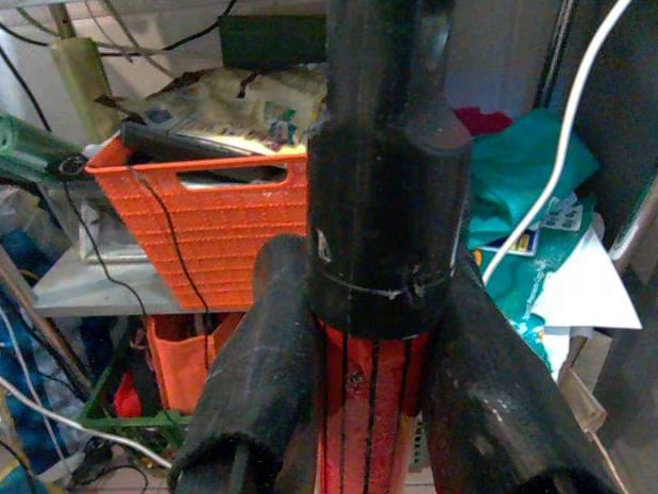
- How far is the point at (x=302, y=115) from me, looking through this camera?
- About 19.3 inches from the camera.
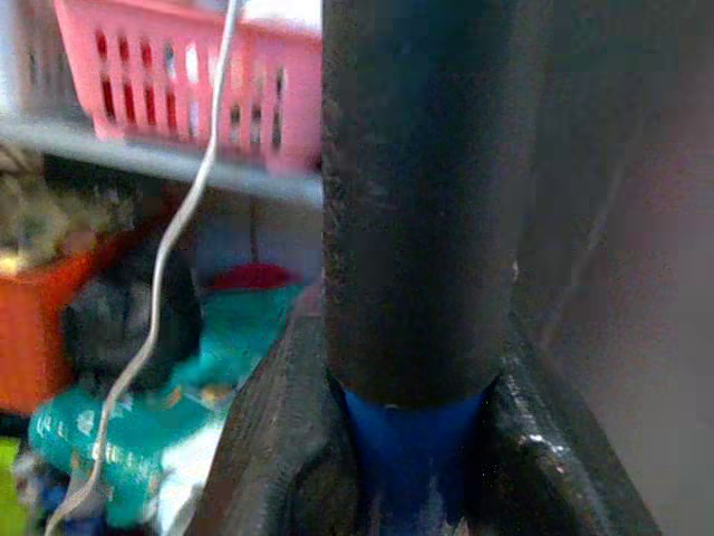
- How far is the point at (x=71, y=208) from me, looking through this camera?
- About 24.3 inches from the camera.
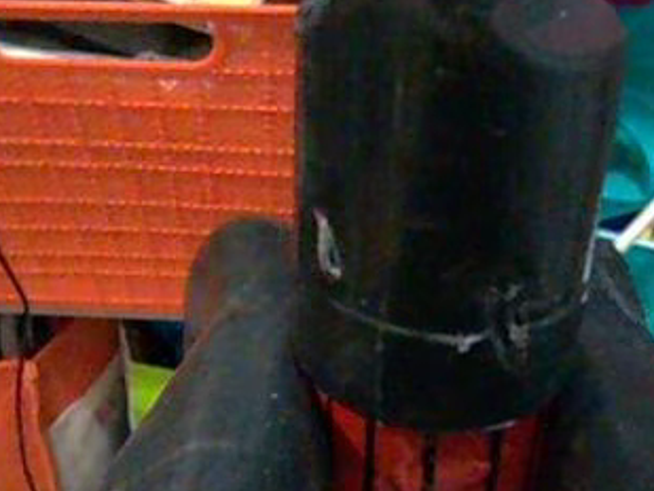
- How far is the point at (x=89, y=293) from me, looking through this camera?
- About 20.6 inches from the camera.
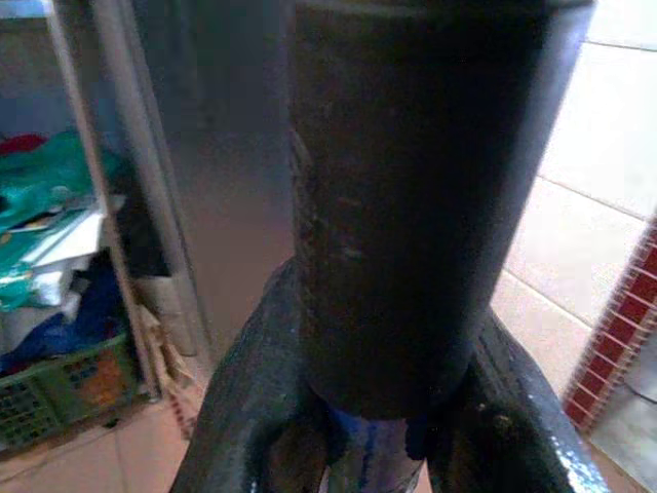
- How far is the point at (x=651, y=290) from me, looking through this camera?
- About 26.5 inches from the camera.
